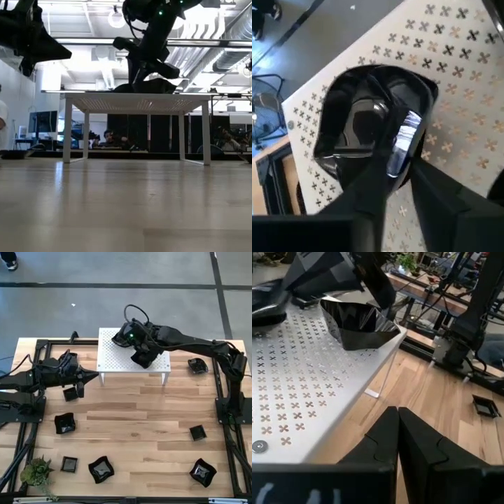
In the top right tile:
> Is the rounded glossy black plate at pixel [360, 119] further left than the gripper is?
yes
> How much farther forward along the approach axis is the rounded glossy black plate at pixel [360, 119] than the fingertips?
0.8 in
